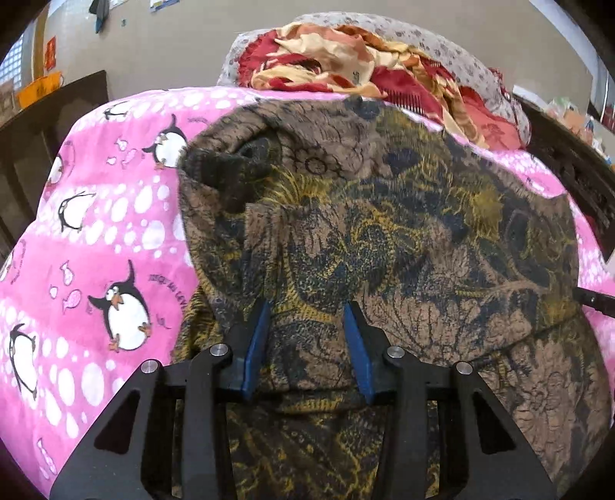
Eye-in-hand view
> What distance separates the pink penguin-print blanket @ (x=115, y=238) from the camera?
approximately 5.1 inches
